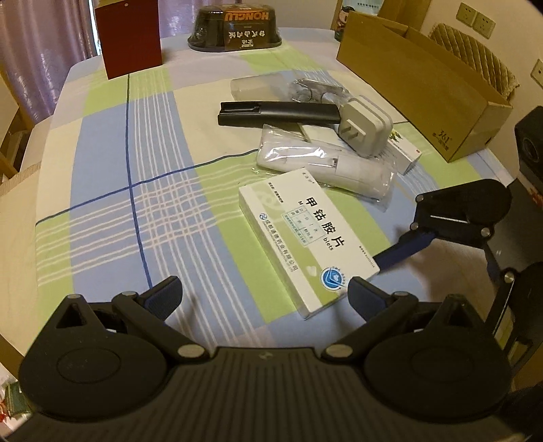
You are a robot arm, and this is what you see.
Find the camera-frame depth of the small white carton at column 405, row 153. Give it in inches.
10.8 in.
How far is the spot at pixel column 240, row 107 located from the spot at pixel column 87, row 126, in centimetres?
21.9 cm.
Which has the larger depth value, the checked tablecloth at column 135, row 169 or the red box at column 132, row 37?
The red box.
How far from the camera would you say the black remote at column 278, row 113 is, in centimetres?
28.8 cm.
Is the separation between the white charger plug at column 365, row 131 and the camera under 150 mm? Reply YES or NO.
NO.
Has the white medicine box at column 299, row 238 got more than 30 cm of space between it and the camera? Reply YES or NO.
NO.
